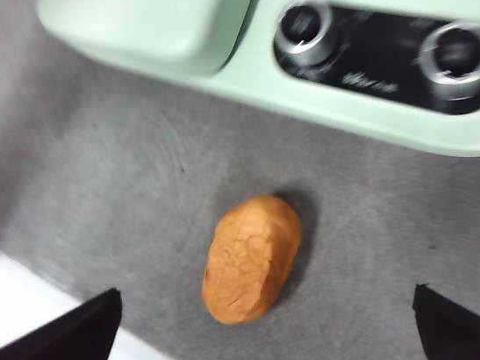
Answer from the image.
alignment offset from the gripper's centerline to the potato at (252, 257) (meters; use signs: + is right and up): (-0.01, -0.05)
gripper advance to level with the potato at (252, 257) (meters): 0.12
